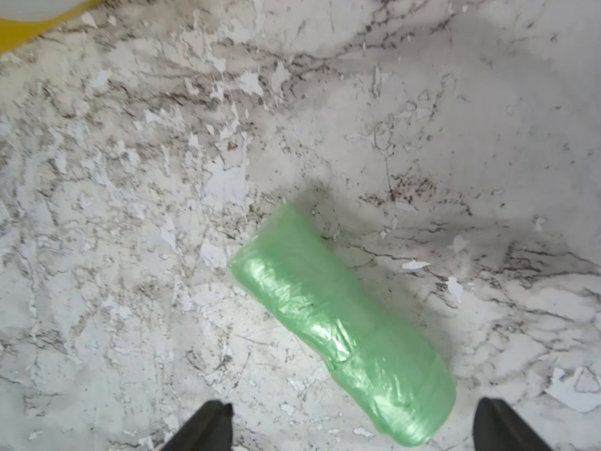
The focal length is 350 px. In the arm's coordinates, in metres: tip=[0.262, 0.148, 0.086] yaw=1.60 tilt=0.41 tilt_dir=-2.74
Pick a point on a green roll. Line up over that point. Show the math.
Green roll: pixel (381, 361)
Going straight down, the gripper lands at: (364, 346)
Offset right in the image: about 0.007 m
Offset up in the image: about -0.006 m
Image right, in the arm's axes = (cos(yaw), sin(yaw)) = (cos(1.60), sin(1.60)) = (-0.029, 1.000)
Image up, in the arm's axes = (-sin(yaw), cos(yaw)) = (-1.000, -0.029)
Move = offset right * image right + offset up * image up = 0.007 * (-0.029, 1.000) + (-0.006) * (-1.000, -0.029) = (0.006, 0.007) m
Target = tip + move = (0.262, 0.148) + (0.006, 0.007) = (0.268, 0.155) m
Distance to move = sqrt(0.006^2 + 0.007^2) = 0.009 m
Lined up before moving (within 0.02 m)? 0.009 < 0.02, so yes
